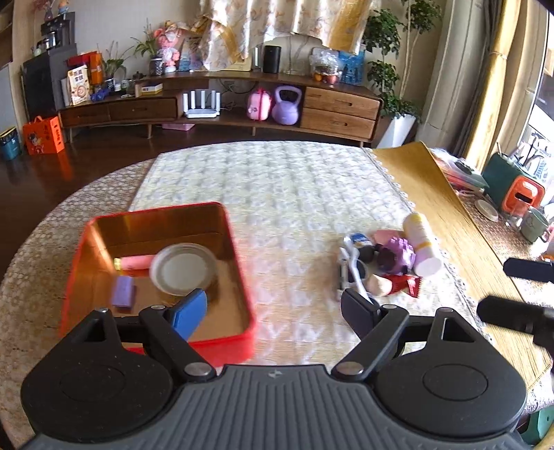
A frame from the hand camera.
Q: Is it the case that the spot at pixel [452, 191] is closer to the camera than the spot at pixel [457, 254]? Return a boolean.
A: false
Q: At what distance from the camera does the spot at pixel [220, 68] appear?
A: approximately 152.0 cm
Q: Work out which of the spot at pixel [366, 41] and the spot at pixel [332, 210] is closer to the camera.
A: the spot at pixel [332, 210]
Q: Let me know the depth of the spot at pixel [366, 286].
A: approximately 29.9 cm
Q: What's the depth of the spot at pixel [259, 163] in this frame?
A: approximately 52.2 cm
